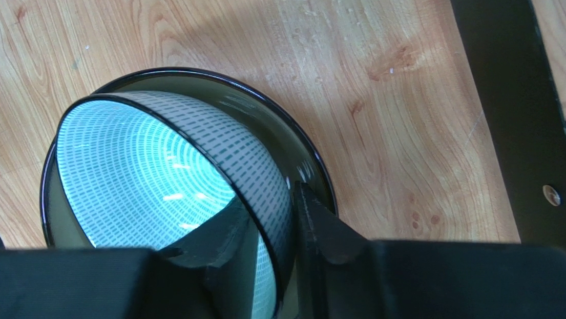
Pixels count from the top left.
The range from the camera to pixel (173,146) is 6.3 inches.
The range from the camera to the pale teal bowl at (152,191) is 6.4 inches.
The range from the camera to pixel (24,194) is 8.6 inches.
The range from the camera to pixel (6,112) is 8.2 inches.
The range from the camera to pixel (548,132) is 4.4 inches.
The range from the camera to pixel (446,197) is 7.4 inches.
